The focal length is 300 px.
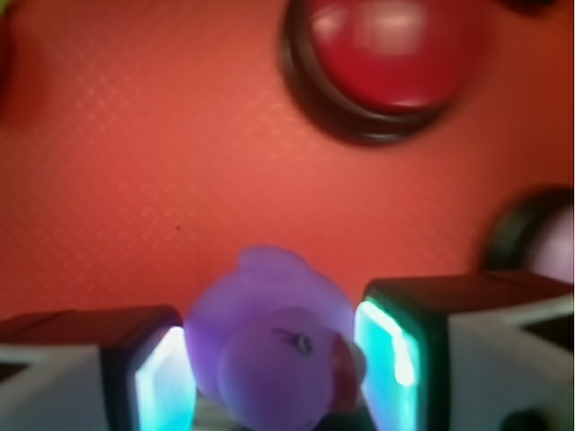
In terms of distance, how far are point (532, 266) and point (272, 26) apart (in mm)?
152

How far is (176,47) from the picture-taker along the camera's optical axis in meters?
0.12

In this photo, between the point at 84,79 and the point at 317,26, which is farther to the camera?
the point at 84,79

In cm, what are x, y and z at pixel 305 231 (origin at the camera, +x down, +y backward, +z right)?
(0.5, -13.3, 1.5)

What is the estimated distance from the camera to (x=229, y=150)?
12.8 cm

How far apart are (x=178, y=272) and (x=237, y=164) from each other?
0.06m

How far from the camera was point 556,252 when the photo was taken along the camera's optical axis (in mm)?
114

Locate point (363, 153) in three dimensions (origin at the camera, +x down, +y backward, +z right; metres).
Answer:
(-0.029, -0.130, 0.040)

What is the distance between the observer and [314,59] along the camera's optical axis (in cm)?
9.9

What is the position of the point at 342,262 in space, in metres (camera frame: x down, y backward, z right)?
(0.020, -0.135, 0.032)

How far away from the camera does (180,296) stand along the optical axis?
0.13 m

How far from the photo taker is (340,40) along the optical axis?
93 mm

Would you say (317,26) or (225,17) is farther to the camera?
(225,17)

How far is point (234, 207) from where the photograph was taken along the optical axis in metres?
0.13

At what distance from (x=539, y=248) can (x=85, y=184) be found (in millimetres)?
200

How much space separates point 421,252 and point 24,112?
0.632 feet

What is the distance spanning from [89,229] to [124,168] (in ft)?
0.11

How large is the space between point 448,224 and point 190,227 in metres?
0.12

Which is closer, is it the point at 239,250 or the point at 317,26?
the point at 317,26

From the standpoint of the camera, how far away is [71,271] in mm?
132

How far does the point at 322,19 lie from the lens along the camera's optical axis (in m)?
0.09
